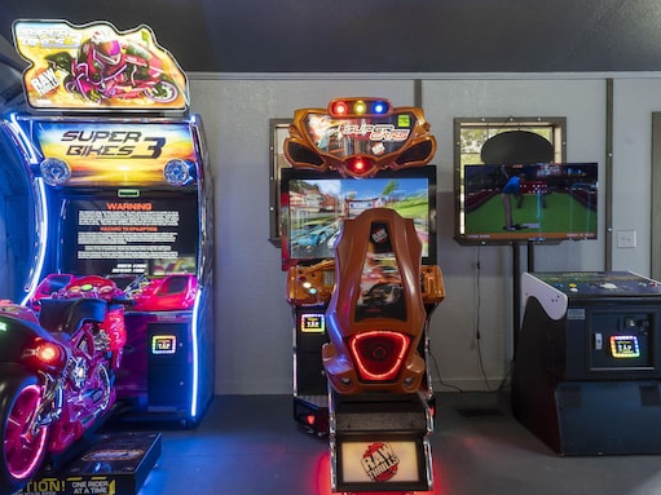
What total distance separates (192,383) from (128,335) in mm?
532

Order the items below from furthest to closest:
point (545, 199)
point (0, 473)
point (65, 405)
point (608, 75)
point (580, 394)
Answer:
point (608, 75), point (545, 199), point (580, 394), point (65, 405), point (0, 473)

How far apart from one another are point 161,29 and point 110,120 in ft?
2.56

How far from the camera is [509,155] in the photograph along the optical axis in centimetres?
361

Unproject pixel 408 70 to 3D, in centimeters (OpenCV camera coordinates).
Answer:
(64, -147, 374)

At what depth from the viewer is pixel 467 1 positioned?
114 inches

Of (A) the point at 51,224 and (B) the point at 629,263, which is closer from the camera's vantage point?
(A) the point at 51,224

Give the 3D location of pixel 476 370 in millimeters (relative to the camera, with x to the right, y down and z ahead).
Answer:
(1248, 1052, 3852)

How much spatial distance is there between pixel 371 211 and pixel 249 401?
6.98 ft

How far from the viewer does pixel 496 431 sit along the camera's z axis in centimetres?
303

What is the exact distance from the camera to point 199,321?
3041mm

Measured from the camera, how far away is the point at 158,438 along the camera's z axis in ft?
8.16

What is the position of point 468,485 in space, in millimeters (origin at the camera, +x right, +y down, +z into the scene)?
(723, 1246, 2348)

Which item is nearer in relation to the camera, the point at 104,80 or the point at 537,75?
the point at 104,80

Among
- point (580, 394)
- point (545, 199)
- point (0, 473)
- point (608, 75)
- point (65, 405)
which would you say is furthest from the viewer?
point (608, 75)

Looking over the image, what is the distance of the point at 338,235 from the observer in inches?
91.0

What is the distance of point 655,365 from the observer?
2.73 m

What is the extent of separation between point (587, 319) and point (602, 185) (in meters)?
1.72

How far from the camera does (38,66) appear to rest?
274 cm

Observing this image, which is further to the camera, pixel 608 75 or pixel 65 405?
pixel 608 75

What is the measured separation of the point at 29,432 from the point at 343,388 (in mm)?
1415

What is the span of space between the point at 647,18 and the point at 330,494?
144 inches

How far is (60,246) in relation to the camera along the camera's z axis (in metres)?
3.02
